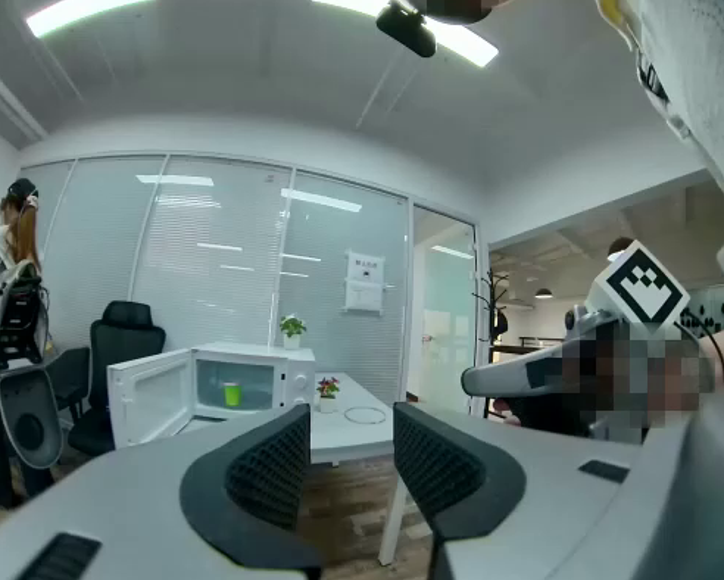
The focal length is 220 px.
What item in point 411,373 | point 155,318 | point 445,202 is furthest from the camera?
point 445,202

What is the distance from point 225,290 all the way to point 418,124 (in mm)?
2695

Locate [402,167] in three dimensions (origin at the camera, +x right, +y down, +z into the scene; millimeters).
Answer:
(425, -1272, 2126)

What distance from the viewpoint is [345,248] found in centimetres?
183.3

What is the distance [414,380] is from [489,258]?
1.653 m

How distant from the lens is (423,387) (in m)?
1.945

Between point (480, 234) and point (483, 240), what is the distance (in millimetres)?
83

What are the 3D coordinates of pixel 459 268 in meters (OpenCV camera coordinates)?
(1.033, -0.228, 2.245)

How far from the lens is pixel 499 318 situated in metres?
2.200

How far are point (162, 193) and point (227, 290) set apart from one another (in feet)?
3.484

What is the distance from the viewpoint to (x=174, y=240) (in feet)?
4.611

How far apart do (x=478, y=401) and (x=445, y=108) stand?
3405mm

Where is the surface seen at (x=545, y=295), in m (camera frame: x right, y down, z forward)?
(2.057, 0.046, 2.112)

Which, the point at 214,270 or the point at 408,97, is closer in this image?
the point at 214,270

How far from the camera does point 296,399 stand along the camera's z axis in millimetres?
693

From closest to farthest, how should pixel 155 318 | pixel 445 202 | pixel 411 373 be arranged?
pixel 155 318 → pixel 411 373 → pixel 445 202

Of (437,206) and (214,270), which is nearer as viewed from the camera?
(214,270)

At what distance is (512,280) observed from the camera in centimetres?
243.1

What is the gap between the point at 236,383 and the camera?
0.719 meters

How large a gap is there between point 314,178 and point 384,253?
2.998ft

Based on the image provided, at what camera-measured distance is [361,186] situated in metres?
1.948

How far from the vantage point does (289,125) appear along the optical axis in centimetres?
179.0

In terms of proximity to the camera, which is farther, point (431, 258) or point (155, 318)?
point (431, 258)
